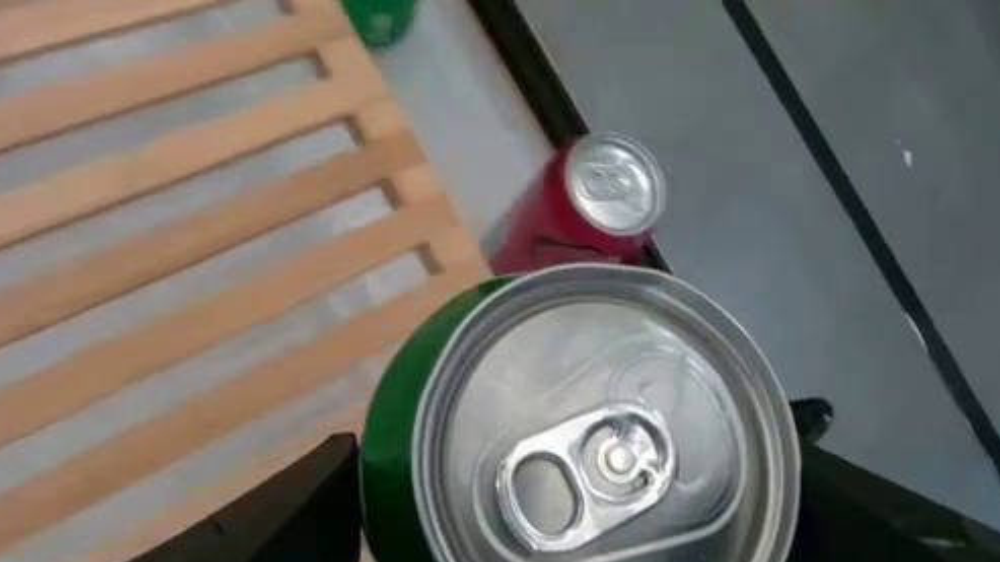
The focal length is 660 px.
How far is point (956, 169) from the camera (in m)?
1.932
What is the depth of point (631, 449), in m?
0.089
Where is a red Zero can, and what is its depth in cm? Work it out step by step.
Location: (589, 205)
Endpoints: (513, 207), (665, 194)
Apparent size = sqrt((665 - 513)**2 + (207 - 194)**2) = 153 px
Physical size ~ 8.3 cm
Depth = focal length * physical size / apparent size = 660 * 8.3 / 153 = 35.8 cm
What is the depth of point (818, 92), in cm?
180.1
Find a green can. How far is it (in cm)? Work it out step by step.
Location: (581, 445)
Endpoints: (362, 478), (798, 478)
Apparent size = 798 - 362 = 436 px
Physical size ~ 6.1 cm
Depth = focal length * physical size / apparent size = 660 * 6.1 / 436 = 9.2 cm
